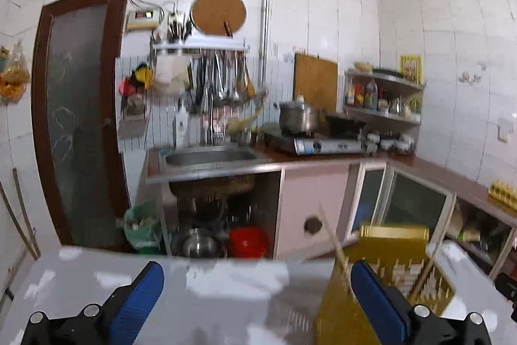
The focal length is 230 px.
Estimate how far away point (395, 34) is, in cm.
147.1
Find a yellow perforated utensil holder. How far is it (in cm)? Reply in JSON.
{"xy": [345, 327], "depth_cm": 20.2}
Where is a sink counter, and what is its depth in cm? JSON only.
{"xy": [211, 160], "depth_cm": 107.2}
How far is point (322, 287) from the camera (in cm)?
36.1
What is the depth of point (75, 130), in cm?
103.6
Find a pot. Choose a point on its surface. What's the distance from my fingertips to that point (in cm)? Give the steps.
Where the fingertips would meet: pixel (255, 259), depth ~ 13.1 cm
Pot: pixel (300, 117), depth ~ 121.3 cm
Ahead = object depth - fingertip depth = 121.3 - 13.1 = 108.2 cm
Right of the fingertips ~ 25.1 cm
Down from the fingertips ~ -49.7 cm
Distance = sqrt(ahead**2 + right**2 + down**2) = sqrt(108.2**2 + 25.1**2 + (-49.7)**2) = 121.7 cm
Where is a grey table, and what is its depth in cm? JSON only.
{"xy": [189, 325], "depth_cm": 28.3}
